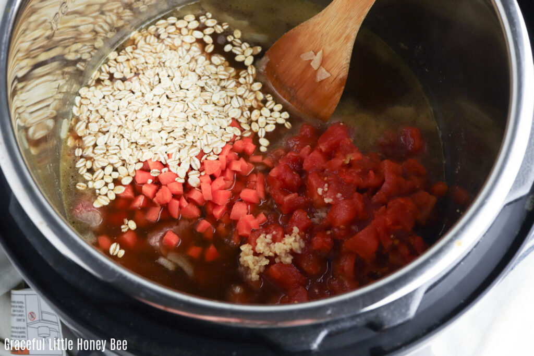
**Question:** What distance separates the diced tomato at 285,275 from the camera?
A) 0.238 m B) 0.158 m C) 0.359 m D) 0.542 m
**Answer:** C

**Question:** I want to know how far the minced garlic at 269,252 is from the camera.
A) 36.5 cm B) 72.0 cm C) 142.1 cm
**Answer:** A

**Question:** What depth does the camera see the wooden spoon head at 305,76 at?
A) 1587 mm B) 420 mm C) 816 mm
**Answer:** B

